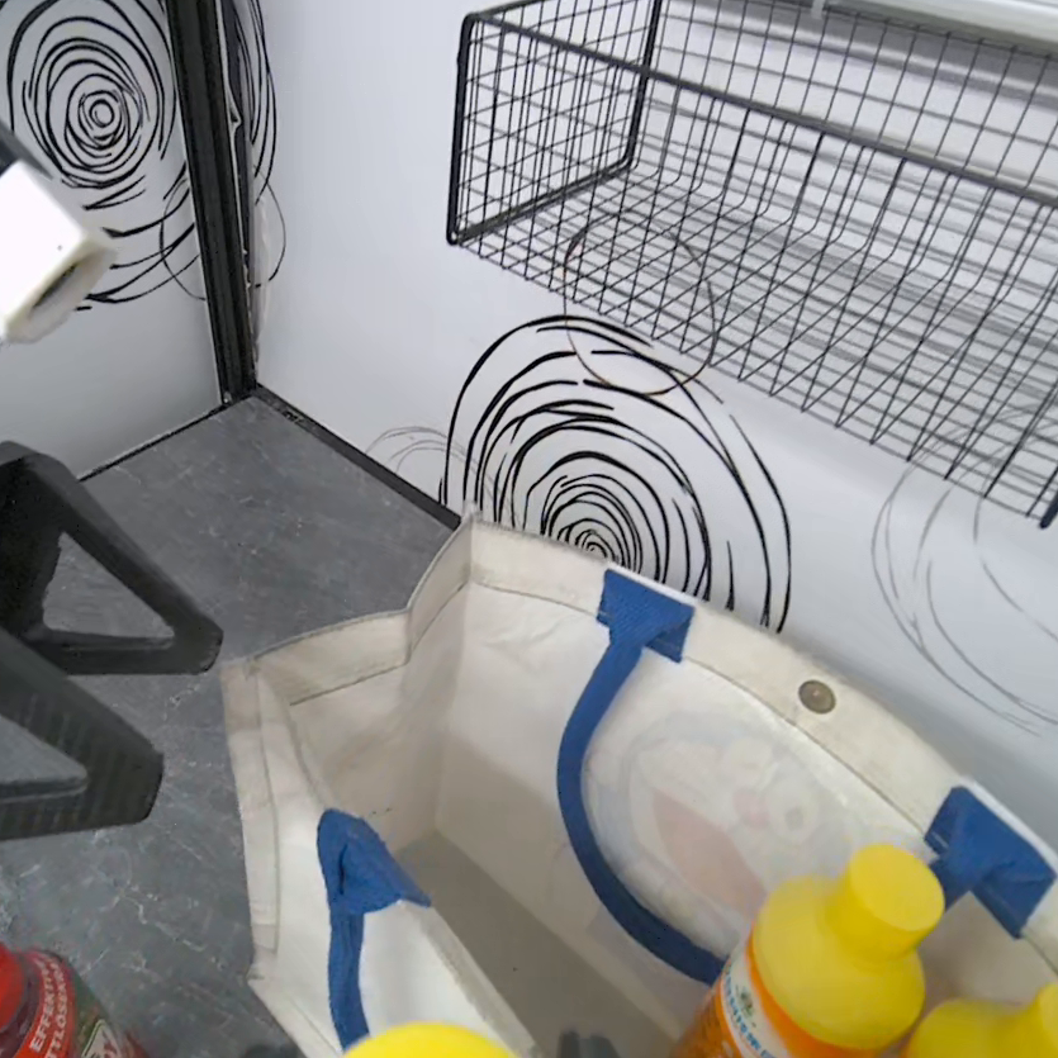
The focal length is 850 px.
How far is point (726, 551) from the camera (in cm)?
60.7
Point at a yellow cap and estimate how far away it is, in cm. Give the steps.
Location: (891, 900)
Edge pixels: (847, 947), (919, 860)
Size in pixels = sqrt((919 - 847)^2 + (947 - 860)^2) = 113 px
Actual size: about 3.4 cm
Distance from the camera = focal length * actual size / size in pixels = 850 * 3.4 / 113 = 25.6 cm
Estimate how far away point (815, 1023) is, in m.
0.278
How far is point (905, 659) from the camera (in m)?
0.547
